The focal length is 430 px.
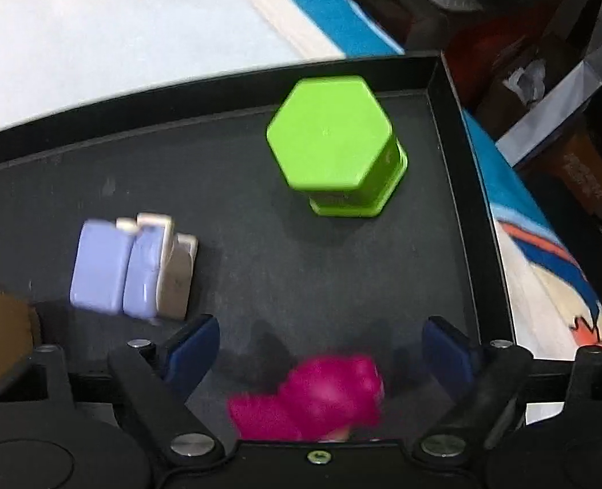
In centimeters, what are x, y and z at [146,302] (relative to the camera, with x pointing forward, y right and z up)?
(16.8, -6.4, -2.5)

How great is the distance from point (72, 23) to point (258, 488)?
34.5 cm

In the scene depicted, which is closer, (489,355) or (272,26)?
(489,355)

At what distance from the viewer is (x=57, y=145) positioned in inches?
9.12

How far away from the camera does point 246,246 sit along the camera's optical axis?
0.214 meters

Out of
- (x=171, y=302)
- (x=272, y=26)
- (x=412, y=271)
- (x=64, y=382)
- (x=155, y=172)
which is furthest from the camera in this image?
(x=272, y=26)

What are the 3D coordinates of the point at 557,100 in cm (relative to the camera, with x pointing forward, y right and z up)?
(44.7, 32.4, 17.9)

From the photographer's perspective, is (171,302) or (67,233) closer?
(171,302)

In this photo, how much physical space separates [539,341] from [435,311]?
2.25 inches

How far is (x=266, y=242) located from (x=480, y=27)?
0.367 meters

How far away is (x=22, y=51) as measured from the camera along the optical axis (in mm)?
267

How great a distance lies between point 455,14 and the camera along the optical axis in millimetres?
279

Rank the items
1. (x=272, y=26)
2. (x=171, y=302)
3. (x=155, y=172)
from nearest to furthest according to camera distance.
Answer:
(x=171, y=302) → (x=155, y=172) → (x=272, y=26)

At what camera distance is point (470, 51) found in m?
0.424

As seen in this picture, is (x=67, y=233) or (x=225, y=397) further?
(x=67, y=233)

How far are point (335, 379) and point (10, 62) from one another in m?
0.342

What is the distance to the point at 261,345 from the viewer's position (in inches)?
7.95

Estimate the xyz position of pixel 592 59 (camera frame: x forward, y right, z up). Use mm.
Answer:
(379, 342, 214)

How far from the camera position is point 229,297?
208 millimetres

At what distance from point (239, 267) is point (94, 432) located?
0.155m

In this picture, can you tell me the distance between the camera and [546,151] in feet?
1.807

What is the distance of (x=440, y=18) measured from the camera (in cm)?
28.7

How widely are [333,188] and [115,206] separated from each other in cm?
13.2
